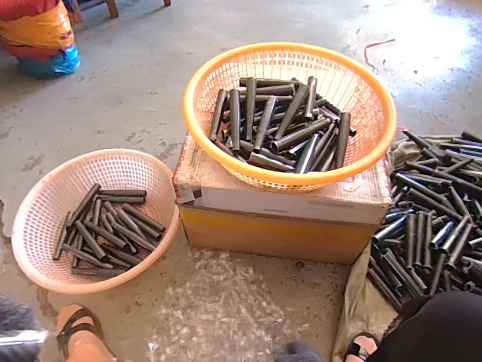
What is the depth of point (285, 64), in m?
0.598
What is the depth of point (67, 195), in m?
0.780
